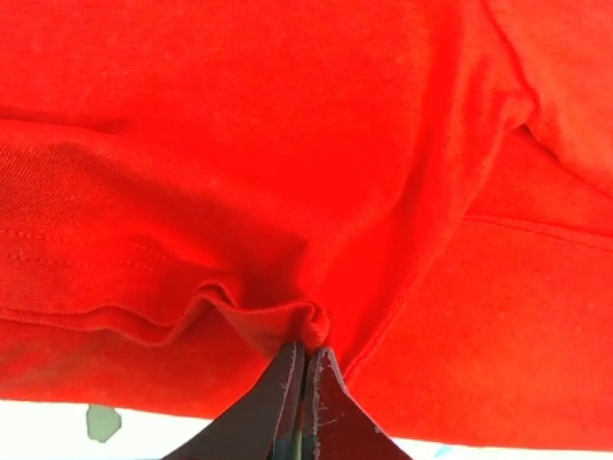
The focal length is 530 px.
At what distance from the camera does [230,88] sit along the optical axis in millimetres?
156

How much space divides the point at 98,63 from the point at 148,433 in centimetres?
11.8

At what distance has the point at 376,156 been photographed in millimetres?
170

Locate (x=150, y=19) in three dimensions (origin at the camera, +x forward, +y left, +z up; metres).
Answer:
(0.145, 0.040, 0.055)

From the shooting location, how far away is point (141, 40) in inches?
5.72

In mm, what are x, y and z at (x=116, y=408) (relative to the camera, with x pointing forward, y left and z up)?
(174, 62, -59)

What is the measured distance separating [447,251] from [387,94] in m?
0.06

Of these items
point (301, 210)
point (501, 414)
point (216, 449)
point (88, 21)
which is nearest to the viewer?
point (216, 449)

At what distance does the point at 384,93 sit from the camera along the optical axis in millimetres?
168

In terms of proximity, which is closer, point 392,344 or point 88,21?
point 88,21

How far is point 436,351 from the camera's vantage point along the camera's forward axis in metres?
0.20

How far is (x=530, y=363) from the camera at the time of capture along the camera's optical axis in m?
0.22

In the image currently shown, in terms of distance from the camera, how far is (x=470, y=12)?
17.0cm

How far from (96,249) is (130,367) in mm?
40

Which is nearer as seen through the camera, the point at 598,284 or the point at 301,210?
the point at 301,210

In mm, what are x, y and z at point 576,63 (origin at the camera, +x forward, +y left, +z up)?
(194, -99, 61)

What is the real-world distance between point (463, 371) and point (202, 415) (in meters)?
0.10

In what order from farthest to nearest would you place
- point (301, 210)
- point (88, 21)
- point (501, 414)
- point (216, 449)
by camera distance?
point (501, 414)
point (301, 210)
point (88, 21)
point (216, 449)

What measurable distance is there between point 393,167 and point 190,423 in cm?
11.2

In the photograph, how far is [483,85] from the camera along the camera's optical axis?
0.578ft

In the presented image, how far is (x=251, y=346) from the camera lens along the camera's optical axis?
0.17 metres

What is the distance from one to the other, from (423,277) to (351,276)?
0.03 meters
